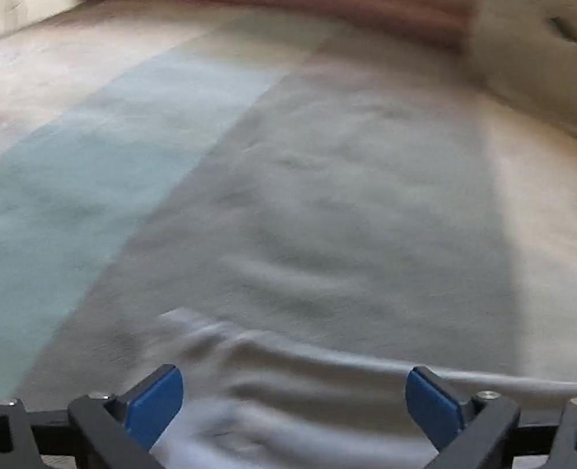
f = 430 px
From the viewpoint of this photo, the surface at 35,24 is 714 millimetres away.
The range from the camera to the surface at 576,182 is 381 millimetres.
When the surface at 95,131 and the surface at 226,406 are compared by camera distance, the farther is the surface at 95,131.
Along the camera's viewing axis, the surface at 7,190 is 271 millimetres out.
Looking through the camera, the surface at 231,205 is about 276 millimetres away.
In camera coordinates, the surface at 453,19 has a depth of 721 millimetres.
